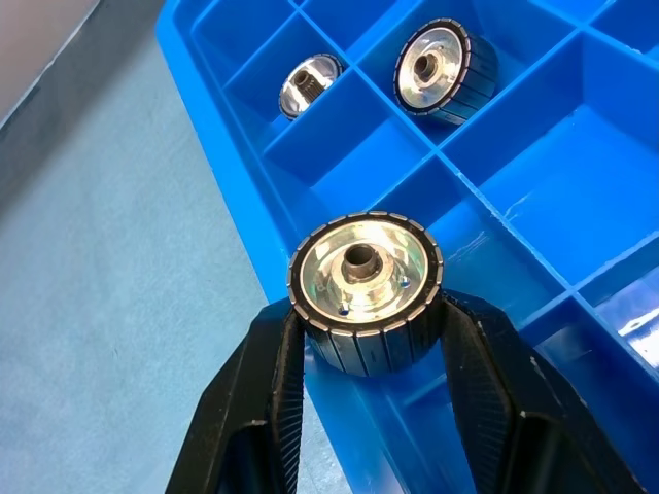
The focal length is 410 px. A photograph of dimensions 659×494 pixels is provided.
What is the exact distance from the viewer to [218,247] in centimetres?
23.6

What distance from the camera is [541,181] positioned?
13.8cm

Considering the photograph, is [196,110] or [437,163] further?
[196,110]

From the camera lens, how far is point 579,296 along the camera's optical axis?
3.71 inches

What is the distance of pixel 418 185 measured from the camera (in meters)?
0.135

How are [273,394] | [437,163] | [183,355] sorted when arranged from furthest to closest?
[183,355]
[437,163]
[273,394]

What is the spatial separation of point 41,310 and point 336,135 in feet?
0.953

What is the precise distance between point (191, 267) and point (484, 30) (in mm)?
194

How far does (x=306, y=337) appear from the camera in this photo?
11.3 cm

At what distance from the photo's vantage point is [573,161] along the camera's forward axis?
0.135 metres

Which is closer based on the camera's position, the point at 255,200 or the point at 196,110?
the point at 255,200

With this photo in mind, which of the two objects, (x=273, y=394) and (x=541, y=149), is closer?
(x=273, y=394)

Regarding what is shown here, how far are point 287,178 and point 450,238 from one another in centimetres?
7.3

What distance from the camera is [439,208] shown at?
148 millimetres

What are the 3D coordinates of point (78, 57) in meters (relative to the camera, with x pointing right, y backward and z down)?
(-0.261, -0.419, -0.203)

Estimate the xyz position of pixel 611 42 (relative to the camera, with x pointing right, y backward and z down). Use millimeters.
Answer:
(74, -105, -55)

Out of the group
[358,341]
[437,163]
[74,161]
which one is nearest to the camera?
[358,341]

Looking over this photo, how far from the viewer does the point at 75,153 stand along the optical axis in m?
0.366

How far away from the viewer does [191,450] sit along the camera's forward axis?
6.2cm

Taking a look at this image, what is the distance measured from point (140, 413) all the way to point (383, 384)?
18.0 centimetres

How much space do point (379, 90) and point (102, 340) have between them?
0.778 feet

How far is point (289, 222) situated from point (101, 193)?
24.7cm

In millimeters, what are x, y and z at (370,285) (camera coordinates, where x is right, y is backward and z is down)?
(10, -97, 8)
